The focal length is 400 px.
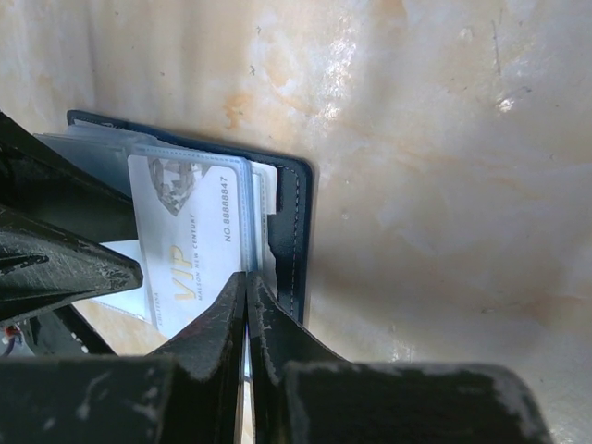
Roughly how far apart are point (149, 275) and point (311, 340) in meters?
0.11

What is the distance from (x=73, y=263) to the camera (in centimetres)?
14.3

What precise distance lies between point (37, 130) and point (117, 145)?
0.13 metres

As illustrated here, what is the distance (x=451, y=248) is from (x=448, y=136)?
0.03m

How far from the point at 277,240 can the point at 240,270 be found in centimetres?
2.0

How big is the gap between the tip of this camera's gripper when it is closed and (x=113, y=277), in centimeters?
5.3

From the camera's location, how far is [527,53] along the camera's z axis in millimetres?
85

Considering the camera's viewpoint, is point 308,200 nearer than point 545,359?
No

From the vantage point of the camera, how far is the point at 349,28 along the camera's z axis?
0.10m

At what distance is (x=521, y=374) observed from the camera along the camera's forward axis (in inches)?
4.19

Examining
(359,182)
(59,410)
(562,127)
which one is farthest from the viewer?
(359,182)

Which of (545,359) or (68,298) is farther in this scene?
(68,298)

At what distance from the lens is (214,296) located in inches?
6.32

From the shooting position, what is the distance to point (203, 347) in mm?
78

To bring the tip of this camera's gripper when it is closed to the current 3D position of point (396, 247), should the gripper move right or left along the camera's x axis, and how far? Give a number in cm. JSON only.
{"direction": "right", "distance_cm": 4.6}

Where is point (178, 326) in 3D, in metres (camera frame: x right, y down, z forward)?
(-0.054, 0.048, 0.178)

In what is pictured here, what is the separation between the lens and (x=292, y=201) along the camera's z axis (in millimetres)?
131

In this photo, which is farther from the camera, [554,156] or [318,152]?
[318,152]

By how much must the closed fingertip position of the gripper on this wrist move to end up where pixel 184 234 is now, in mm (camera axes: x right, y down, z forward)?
(-27, -16, 9)

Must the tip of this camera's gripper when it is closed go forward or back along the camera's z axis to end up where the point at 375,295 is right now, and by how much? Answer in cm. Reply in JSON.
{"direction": "back", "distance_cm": 2.2}

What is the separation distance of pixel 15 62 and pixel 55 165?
13.4 cm

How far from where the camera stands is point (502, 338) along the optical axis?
0.349ft

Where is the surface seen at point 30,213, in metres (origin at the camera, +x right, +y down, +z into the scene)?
(-0.118, -0.004, 0.166)

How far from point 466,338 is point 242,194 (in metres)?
0.08

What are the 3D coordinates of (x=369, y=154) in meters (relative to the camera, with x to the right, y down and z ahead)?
(0.020, -0.018, 0.113)

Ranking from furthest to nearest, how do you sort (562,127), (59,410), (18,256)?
(18,256) > (562,127) > (59,410)

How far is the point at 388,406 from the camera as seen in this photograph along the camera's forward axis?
0.03 metres
